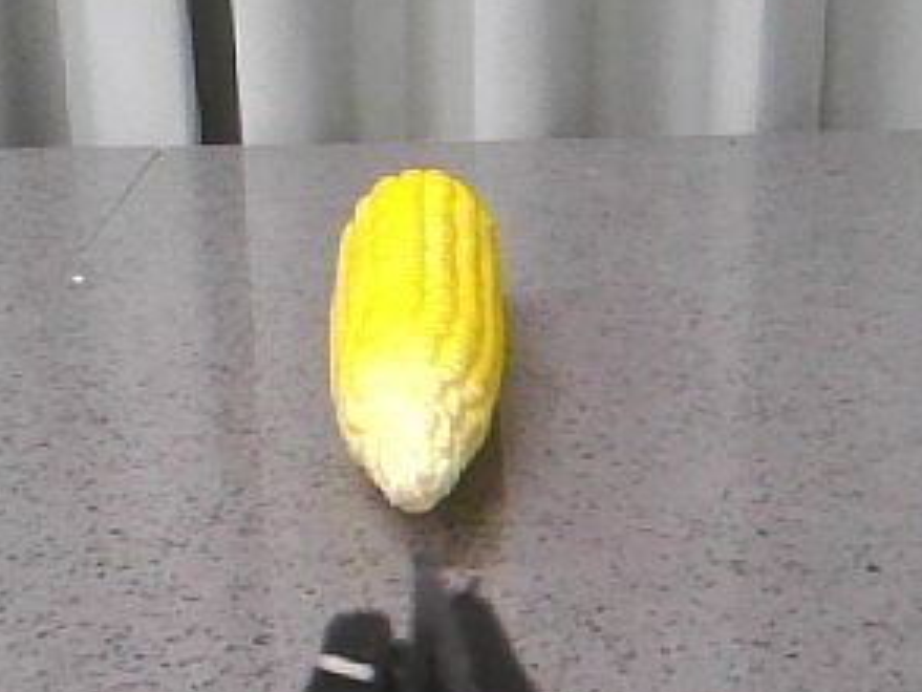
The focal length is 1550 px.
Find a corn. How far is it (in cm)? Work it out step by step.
Position in the image: (423, 334)
Endpoints: (328, 341), (511, 341)
Size in the image = 511 − 328 = 183 px
Physical size ≈ 4.8 cm
Distance from the camera = focal length × physical size ÷ size in the image = 1550 × 4.8 ÷ 183 = 40.7 cm
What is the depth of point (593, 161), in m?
0.704
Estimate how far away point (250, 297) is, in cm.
53.6
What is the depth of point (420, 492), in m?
0.342
